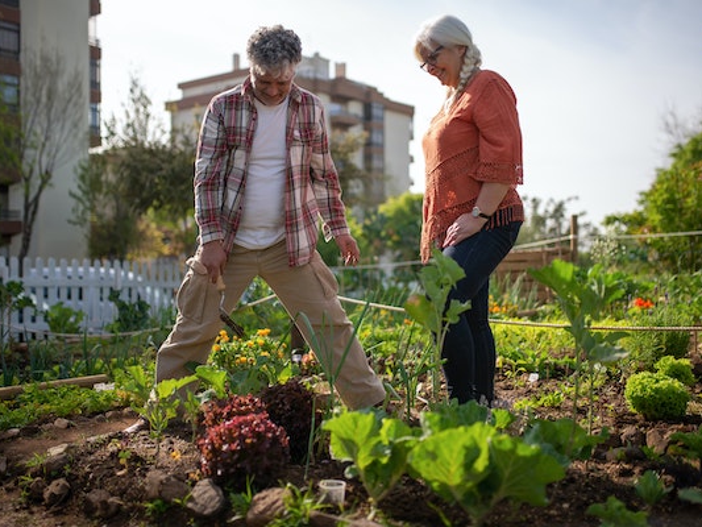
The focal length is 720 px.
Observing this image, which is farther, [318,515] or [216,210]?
[216,210]

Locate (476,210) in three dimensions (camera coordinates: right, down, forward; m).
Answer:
(0.43, -0.18, 2.46)

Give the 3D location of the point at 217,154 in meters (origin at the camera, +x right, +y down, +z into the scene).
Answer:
(-0.49, -0.40, 2.68)

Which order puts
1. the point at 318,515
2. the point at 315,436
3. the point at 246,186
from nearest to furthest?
the point at 318,515 < the point at 315,436 < the point at 246,186

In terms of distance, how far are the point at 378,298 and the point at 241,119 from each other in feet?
11.3

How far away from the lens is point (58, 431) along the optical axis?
2.99m

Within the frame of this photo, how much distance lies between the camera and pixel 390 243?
53.3 feet

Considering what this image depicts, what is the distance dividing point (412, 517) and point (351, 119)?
42.3 m

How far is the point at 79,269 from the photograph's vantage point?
9232 mm

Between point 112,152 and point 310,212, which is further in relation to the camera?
point 112,152

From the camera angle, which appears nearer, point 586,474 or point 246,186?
point 586,474

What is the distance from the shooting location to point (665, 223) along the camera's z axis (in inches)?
367

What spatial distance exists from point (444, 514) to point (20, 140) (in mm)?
20122

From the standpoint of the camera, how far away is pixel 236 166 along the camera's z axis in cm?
267

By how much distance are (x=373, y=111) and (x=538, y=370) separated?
43.9 m

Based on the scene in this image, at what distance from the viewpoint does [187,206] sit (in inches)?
802

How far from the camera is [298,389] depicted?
239 centimetres

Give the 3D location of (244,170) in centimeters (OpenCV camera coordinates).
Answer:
(-40, -35, 268)

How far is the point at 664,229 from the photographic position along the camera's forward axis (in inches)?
367

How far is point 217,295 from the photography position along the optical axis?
2.74m

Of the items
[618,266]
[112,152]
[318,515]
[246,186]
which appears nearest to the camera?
[318,515]

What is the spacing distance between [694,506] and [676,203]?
8.44 m

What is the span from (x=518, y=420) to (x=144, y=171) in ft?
62.8
